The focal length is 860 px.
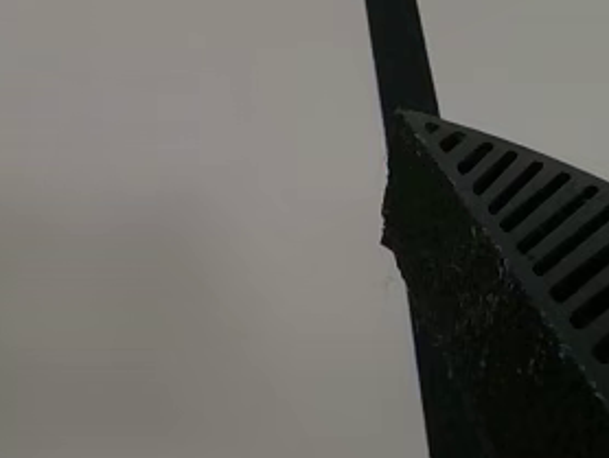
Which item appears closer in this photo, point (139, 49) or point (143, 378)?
point (143, 378)

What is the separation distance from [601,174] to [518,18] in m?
0.091

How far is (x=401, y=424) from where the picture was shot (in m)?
0.305

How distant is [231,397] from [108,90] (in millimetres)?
148

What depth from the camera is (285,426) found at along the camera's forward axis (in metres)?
0.298

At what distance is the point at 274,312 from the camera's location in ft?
1.055

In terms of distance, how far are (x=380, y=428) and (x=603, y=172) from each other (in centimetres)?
15.9

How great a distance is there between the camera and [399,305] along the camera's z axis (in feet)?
1.087

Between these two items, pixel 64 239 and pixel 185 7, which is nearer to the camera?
pixel 64 239

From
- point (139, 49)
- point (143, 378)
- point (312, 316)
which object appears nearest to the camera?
point (143, 378)

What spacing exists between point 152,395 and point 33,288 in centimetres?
6.0

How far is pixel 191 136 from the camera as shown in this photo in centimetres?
36.1

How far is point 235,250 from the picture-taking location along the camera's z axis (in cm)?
33.3

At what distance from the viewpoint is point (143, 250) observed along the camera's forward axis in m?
0.327

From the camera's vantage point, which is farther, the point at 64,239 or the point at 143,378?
the point at 64,239

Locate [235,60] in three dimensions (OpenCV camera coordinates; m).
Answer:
(-0.032, -0.077, 0.388)

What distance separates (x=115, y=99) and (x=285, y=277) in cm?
11.0

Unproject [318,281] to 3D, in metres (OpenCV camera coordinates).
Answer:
(0.004, 0.019, 0.332)

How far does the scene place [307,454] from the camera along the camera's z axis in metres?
0.294

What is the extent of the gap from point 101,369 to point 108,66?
5.70 inches

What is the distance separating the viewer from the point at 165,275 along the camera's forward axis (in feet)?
1.057

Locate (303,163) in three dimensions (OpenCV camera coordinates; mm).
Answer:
(-1, -27, 361)

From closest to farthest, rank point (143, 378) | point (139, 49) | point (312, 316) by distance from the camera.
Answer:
point (143, 378)
point (312, 316)
point (139, 49)
